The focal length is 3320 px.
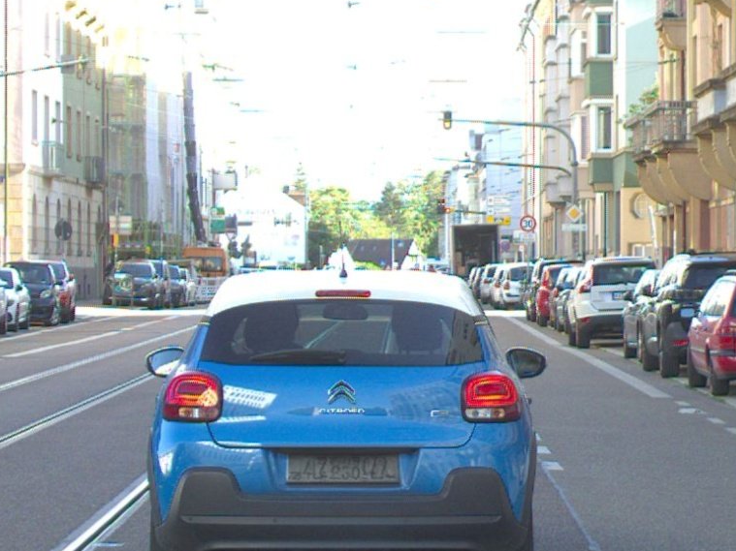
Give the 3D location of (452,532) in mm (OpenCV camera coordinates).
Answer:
(347, 1048, 13621)

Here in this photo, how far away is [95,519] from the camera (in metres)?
20.3

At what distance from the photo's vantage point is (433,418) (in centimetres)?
1373

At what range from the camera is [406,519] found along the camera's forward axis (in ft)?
44.8

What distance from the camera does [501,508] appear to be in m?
13.6

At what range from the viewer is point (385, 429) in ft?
45.0

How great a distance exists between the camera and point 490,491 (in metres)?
13.7

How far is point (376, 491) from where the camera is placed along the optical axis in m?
13.6

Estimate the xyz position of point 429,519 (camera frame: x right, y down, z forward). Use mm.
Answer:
(252, 999, 13661)

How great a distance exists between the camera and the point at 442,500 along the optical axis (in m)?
13.6

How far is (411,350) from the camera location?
1385cm
